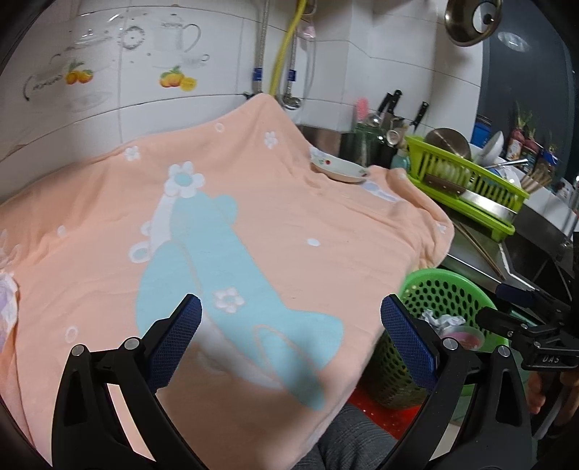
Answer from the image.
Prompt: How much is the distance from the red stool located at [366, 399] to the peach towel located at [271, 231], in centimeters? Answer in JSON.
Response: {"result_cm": 41.7}

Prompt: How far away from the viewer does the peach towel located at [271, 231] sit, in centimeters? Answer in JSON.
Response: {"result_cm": 37.6}

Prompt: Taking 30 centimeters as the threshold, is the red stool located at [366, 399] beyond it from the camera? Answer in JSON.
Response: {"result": true}

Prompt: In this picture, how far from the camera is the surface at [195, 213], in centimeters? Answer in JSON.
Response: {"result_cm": 40.2}

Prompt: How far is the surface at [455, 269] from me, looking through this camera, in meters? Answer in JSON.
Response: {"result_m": 0.379}

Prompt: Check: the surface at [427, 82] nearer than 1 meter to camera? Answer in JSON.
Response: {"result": true}

